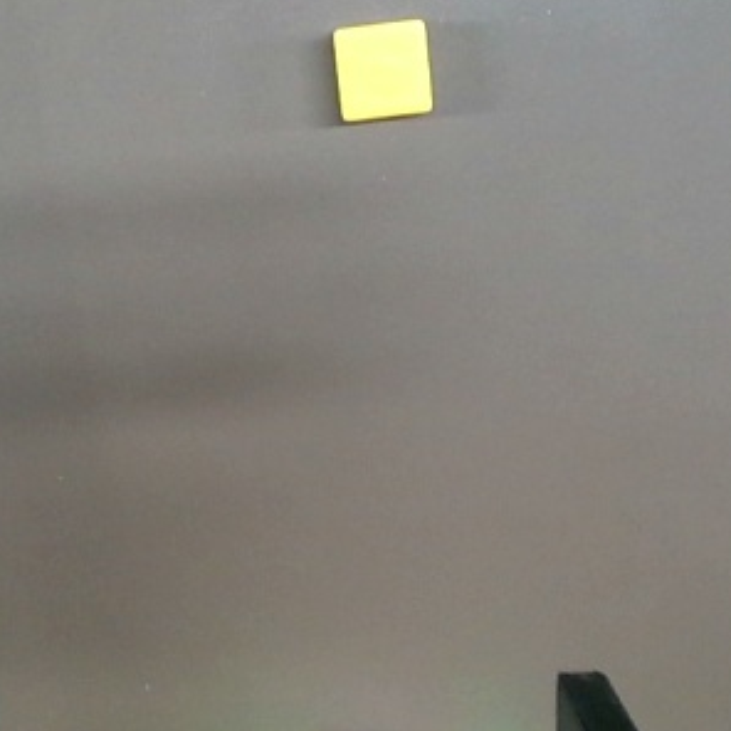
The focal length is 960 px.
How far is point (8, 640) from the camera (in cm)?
70.2
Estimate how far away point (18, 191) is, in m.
0.597
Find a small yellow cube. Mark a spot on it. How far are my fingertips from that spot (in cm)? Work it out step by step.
Where the fingertips would meet: pixel (276, 690), depth ≈ 16.4 cm
Small yellow cube: pixel (379, 60), depth ≈ 53.4 cm
Forward = object depth - fingertip depth = 53.4 - 16.4 = 37.0 cm
Right of the fingertips ≈ 3.3 cm
Down from the fingertips ≈ -21.7 cm
Straight-line distance = √(forward² + right² + down²) = √(37.0² + 3.3² + (-21.7)²) = 43.0 cm
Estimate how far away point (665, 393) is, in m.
0.625
